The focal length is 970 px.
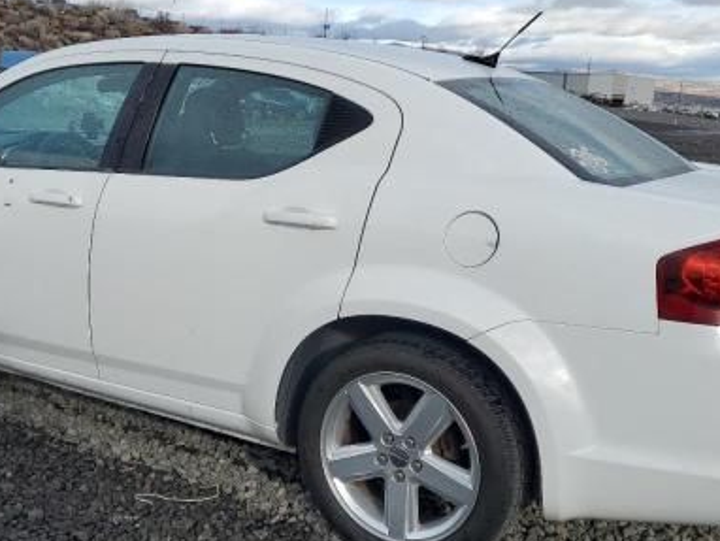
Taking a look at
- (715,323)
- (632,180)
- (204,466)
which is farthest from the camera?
(204,466)

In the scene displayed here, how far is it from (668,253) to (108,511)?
2016 millimetres

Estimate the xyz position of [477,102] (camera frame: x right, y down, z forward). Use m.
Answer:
(0.37, -0.53, 3.14)

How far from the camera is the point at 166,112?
11.5 ft

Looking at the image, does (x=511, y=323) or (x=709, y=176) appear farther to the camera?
(x=709, y=176)

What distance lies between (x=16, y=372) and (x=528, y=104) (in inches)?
89.8

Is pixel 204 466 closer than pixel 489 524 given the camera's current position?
No

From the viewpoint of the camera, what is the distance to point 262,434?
327 centimetres

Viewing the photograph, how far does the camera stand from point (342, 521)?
3120 millimetres

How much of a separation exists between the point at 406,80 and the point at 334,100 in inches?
9.5

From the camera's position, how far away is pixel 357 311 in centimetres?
295

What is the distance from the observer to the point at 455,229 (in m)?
2.84

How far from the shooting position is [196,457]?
379 centimetres

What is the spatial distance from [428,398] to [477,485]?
29 cm

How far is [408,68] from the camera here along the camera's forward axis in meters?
3.28

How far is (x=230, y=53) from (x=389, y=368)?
52.1 inches

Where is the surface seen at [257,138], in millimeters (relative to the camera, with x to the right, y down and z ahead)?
(-348, -445, 3293)

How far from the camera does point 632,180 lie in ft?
10.0

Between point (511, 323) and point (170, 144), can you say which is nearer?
point (511, 323)

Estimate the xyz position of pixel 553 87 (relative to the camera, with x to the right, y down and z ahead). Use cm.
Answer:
(76, -72, 392)

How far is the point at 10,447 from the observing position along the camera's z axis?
12.3 ft

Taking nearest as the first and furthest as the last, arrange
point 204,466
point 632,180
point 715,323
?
point 715,323 < point 632,180 < point 204,466

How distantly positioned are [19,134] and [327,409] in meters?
1.79
